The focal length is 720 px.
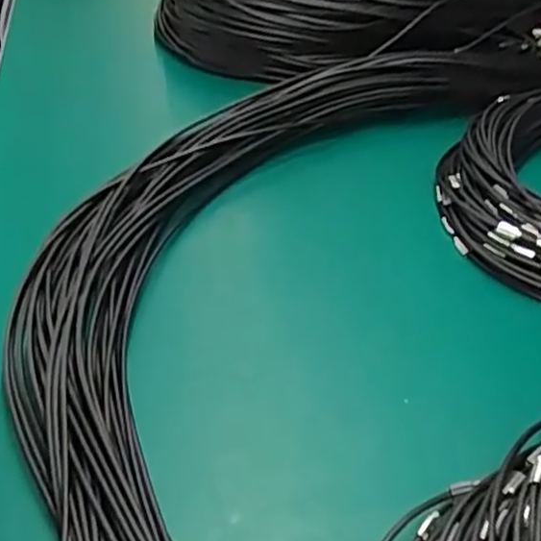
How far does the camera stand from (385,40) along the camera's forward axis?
0.647 m

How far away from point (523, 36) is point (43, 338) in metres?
0.536

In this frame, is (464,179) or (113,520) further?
(464,179)

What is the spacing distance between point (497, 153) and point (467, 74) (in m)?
0.107

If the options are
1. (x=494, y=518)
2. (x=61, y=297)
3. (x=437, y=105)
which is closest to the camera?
(x=494, y=518)

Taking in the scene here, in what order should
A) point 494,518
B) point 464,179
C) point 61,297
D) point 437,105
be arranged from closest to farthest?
point 494,518, point 61,297, point 464,179, point 437,105

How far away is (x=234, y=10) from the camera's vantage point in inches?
25.75

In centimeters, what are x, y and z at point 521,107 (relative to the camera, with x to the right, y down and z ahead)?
(21.5, -14.0, 61.5)

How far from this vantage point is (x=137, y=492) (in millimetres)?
360

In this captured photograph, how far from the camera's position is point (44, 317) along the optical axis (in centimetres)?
43.9

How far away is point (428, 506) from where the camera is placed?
0.364 m

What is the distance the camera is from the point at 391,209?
1.806 ft

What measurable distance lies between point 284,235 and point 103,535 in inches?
10.47

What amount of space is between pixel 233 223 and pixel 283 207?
0.044 metres

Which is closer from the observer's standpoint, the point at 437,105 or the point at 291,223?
the point at 291,223

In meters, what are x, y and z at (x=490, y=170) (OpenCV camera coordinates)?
(0.165, -0.075, 0.538)

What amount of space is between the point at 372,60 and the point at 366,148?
0.094m

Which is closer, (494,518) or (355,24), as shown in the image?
(494,518)

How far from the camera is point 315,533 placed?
36.9 cm

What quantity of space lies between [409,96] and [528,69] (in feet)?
0.410

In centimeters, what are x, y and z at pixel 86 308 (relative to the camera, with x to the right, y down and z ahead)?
(-11.2, 2.3, 43.7)

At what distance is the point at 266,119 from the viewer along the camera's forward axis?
586 millimetres

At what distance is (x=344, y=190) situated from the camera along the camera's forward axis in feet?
1.851
